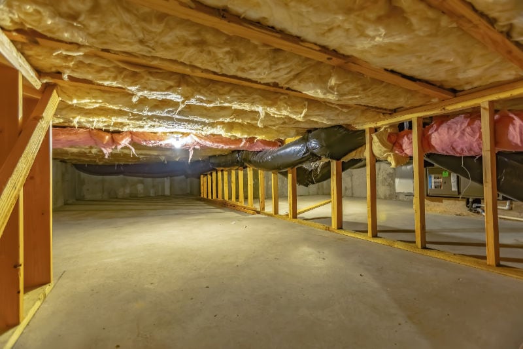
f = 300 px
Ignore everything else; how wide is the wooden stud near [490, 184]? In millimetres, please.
About 99 millimetres across.

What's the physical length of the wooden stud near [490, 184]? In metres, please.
close to 1.235 metres

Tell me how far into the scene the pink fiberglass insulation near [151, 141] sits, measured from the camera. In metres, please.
Looks like 3.703 metres.

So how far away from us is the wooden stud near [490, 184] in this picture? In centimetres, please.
Approximately 224.0 centimetres.

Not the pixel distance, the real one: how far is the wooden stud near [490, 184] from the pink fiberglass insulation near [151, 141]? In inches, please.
That's roughly 136.5 inches.

